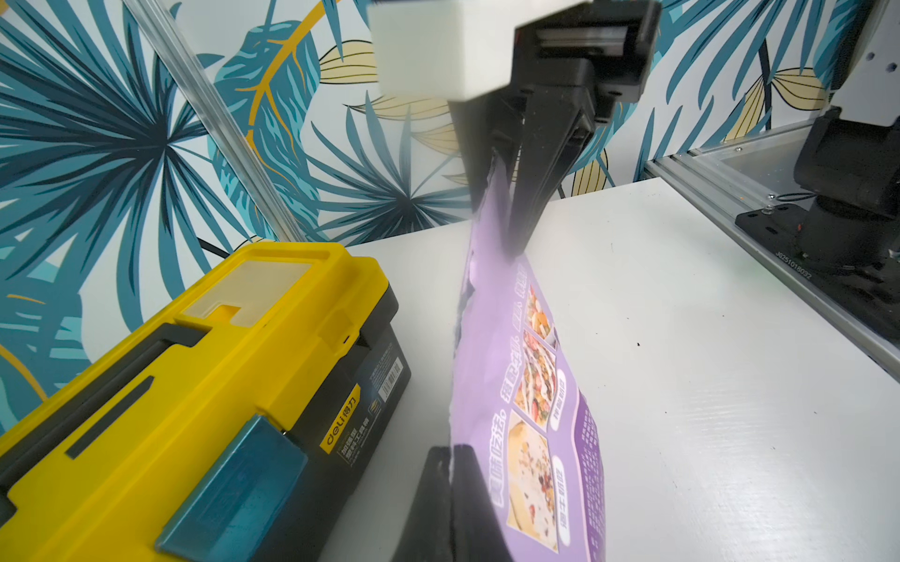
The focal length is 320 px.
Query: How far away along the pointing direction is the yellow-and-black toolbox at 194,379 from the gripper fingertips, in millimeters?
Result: 86 millimeters
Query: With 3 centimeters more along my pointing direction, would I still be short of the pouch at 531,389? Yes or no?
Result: yes
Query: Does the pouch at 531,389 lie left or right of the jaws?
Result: right
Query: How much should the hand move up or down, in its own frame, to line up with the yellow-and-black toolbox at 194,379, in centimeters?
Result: 5.2 centimeters down
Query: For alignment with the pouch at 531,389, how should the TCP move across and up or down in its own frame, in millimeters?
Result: 39 millimeters right and 23 millimeters down
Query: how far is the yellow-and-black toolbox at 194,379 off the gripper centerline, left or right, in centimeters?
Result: 15.8 centimeters left
